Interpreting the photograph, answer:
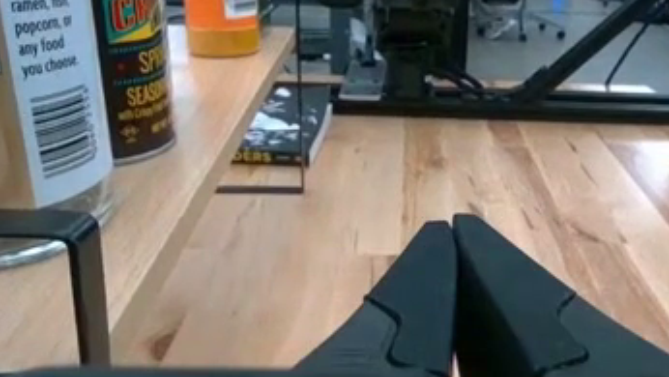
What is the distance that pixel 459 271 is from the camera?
84 mm

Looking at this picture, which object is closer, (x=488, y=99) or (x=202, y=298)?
(x=202, y=298)

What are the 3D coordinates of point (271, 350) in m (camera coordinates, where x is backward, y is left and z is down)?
(-0.364, 0.034, 0.090)

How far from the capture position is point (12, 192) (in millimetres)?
177

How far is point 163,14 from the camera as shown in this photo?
0.859ft

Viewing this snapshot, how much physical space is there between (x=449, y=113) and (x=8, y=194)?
0.642 meters

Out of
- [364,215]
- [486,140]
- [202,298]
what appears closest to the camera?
[202,298]

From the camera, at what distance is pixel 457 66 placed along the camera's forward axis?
794mm

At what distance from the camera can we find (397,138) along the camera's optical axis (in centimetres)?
68.3

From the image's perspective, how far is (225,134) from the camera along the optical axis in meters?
0.287

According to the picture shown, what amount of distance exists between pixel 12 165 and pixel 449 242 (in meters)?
0.132

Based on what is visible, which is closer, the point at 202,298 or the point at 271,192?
the point at 202,298

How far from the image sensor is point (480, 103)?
77.3cm

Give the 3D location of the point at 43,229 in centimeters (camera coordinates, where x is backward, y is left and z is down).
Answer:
(-13.8, 6.0, 0.8)

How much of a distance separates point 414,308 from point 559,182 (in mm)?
558

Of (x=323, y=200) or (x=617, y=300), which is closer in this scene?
(x=617, y=300)

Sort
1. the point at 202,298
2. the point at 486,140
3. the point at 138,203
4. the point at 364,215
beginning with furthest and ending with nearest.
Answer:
the point at 486,140 > the point at 364,215 > the point at 202,298 > the point at 138,203

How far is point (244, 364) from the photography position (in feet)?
1.164

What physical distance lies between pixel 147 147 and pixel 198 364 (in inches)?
5.80

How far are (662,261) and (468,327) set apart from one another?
0.435m

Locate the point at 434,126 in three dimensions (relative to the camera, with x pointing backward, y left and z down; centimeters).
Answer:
(-72.4, -11.8, -7.3)

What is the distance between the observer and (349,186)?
0.562 meters

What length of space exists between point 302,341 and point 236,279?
0.251ft
